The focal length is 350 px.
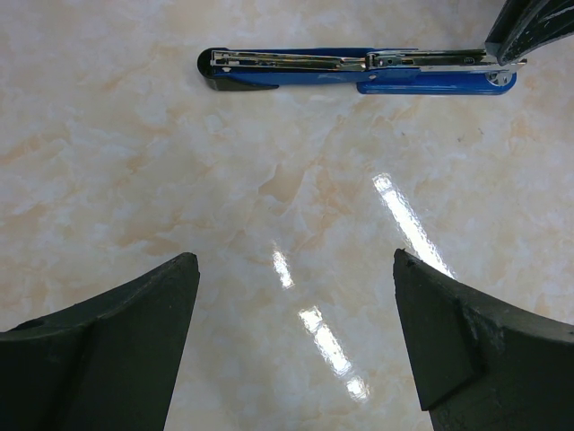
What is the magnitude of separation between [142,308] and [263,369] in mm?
210

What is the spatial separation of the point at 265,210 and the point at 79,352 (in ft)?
0.76

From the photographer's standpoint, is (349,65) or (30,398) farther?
(349,65)

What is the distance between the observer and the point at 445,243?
30.8 centimetres

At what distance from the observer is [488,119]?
326 mm

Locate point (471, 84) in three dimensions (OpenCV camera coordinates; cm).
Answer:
(16.5, -12.1, 31.9)

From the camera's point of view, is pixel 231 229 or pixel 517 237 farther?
pixel 517 237

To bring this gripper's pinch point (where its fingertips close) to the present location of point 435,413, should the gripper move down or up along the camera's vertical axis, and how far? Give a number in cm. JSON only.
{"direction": "down", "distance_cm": 3.9}

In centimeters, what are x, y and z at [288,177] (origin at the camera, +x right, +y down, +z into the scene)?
(-0.3, -3.3, 30.2)

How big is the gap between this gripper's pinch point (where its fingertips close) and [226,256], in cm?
15.1

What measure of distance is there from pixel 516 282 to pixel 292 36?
0.983 ft

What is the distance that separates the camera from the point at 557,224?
321 millimetres

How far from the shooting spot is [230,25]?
31.3 cm

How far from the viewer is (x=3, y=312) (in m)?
0.27

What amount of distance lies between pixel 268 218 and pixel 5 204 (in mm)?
211

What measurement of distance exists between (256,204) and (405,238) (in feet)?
0.43

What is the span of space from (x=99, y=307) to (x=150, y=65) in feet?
0.90

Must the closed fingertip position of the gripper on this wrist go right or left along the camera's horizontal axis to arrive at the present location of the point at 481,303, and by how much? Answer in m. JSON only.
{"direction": "right", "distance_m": 0.047}

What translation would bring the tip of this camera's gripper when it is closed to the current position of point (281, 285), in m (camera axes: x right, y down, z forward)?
(-0.010, 0.039, 0.142)

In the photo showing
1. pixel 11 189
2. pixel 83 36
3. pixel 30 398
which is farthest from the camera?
pixel 83 36

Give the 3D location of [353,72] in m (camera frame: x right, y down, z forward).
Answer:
(0.052, -0.121, 0.293)

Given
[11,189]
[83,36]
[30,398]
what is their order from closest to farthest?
[30,398], [11,189], [83,36]

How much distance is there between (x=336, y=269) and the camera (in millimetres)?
297

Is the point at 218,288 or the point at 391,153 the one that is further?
the point at 391,153

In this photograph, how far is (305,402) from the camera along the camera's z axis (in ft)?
0.93

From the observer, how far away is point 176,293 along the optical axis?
123 mm

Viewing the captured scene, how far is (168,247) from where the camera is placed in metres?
0.29
